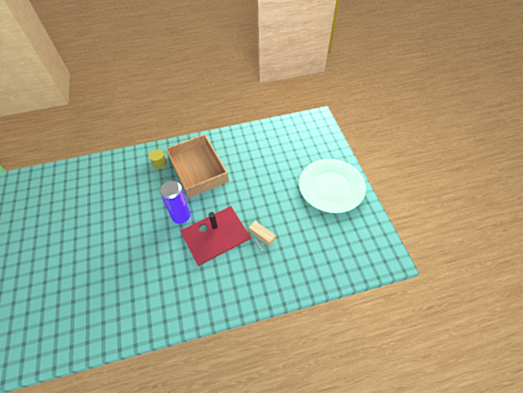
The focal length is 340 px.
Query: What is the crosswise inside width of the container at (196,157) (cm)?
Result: 12.0
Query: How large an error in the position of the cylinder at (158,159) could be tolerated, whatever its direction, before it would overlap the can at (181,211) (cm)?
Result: 16.1
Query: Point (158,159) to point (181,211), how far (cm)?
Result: 21.6
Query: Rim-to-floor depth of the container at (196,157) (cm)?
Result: 3.9
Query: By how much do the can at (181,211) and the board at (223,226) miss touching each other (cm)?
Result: 1.7
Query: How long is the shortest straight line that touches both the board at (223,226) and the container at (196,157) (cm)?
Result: 8.4
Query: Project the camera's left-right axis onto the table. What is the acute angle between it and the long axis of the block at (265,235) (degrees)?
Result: 39
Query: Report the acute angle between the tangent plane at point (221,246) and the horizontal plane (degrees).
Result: 1
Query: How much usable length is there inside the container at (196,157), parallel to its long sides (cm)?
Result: 16.3
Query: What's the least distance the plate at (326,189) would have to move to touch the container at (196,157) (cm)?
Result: 20.5
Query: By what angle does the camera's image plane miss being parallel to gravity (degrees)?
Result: 56
